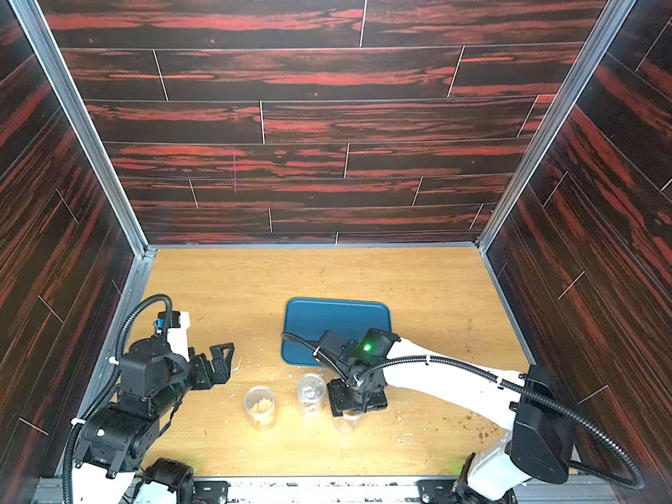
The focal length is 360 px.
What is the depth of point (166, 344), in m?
0.531
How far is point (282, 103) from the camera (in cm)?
86.4
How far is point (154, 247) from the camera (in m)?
1.265
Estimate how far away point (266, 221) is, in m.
1.162
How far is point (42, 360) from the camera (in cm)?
79.4
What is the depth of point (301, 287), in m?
1.119
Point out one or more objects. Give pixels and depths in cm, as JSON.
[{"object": "clear jar with yellow snacks", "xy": [259, 400], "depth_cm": 81.9}]
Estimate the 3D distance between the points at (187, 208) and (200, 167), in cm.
16.3
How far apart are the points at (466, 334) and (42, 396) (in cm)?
107.2
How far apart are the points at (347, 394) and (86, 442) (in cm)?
43.6
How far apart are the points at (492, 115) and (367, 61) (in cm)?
36.4
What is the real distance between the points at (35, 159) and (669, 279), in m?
1.255
